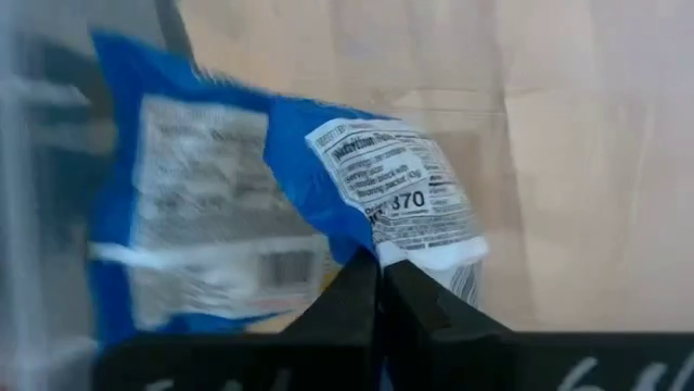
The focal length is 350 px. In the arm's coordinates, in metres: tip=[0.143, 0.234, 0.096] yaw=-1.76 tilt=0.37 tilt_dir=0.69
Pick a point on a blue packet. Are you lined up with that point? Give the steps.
Blue packet: at (358, 206)
Where the gripper would land: (414, 205)
Gap right in the picture ≈ -0.005 m
Gap up in the picture ≈ 0.016 m
Picture right, in the arm's axes = (cos(yaw), sin(yaw)) = (cos(-1.76), sin(-1.76)) = (-0.188, -0.982)
Picture up, in the arm's axes = (-sin(yaw), cos(yaw)) = (0.982, -0.188)
Move = gap right × picture right + gap up × picture up = -0.005 × (-0.188, -0.982) + 0.016 × (0.982, -0.188) = (0.017, 0.002) m
Goal = tip + move = (0.143, 0.234) + (0.017, 0.002) = (0.160, 0.236) m
Length of the move = √(0.017² + 0.002²) = 0.017 m
Lined up (within 0.02 m)? 0.017 < 0.02, so yes
